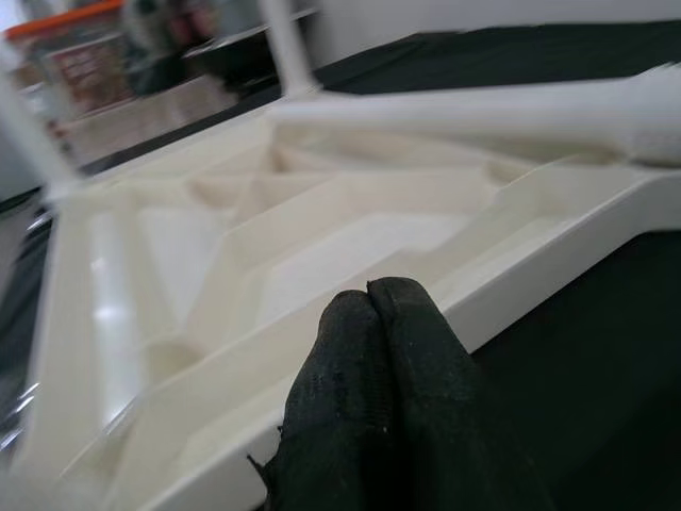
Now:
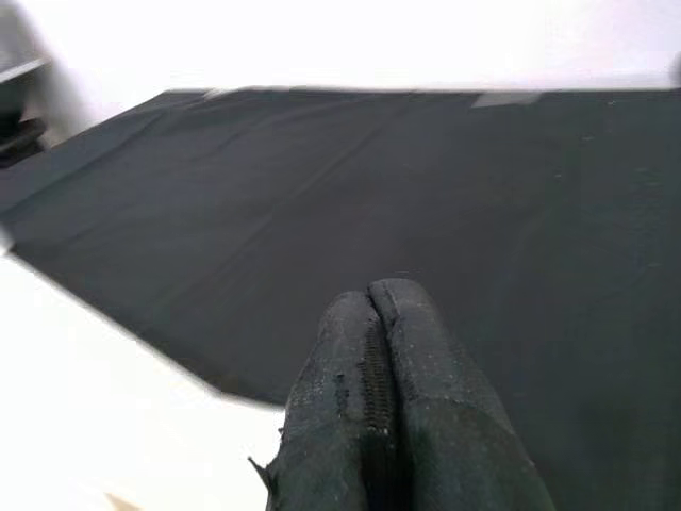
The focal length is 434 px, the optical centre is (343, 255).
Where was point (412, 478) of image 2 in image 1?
on the gripper
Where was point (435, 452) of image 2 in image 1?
on the gripper
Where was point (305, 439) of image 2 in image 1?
on the gripper
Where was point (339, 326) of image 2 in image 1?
on the gripper
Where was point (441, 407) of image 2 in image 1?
on the gripper
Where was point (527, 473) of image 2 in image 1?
on the gripper
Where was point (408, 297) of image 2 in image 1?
on the gripper
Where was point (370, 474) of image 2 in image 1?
on the gripper
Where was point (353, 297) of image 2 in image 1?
on the gripper
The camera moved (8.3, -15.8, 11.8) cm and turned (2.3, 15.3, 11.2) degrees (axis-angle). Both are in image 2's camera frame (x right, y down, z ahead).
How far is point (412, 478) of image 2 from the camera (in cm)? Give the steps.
Match in image 1: it moves with the camera, so can't triangulate
Depth by eye ~ 5.7 cm
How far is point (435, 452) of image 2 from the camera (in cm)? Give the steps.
Match in image 1: it moves with the camera, so can't triangulate
Depth by eye ~ 5.6 cm
